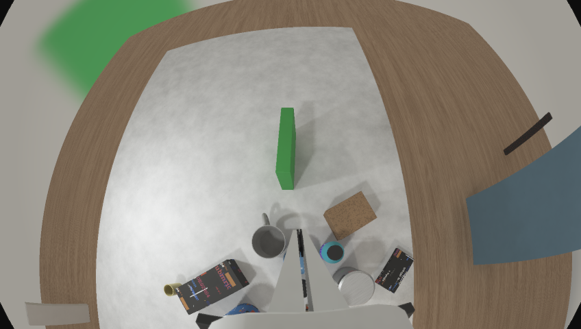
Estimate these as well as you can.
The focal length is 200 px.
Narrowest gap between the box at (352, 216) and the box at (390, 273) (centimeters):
10 centimetres
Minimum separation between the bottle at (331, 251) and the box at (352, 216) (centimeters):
1 centimetre
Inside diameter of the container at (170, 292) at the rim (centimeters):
3 centimetres
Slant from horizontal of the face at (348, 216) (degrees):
0 degrees
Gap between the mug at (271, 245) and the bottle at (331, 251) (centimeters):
8 centimetres
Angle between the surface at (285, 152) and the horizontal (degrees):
0 degrees
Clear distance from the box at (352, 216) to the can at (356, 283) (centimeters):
7 centimetres
